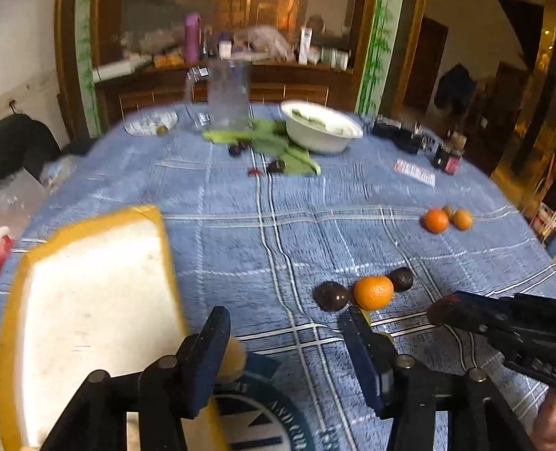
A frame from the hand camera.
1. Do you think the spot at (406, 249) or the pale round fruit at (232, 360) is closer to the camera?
It's the pale round fruit at (232, 360).
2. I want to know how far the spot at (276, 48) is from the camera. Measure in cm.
Maybe 89.5 cm.
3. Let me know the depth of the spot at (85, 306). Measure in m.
Somewhere near 0.183 m.
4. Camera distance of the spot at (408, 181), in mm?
Depth: 403 mm.
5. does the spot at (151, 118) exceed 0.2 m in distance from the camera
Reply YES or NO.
YES
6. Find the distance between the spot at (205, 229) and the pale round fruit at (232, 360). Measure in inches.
The distance is about 6.0 in.
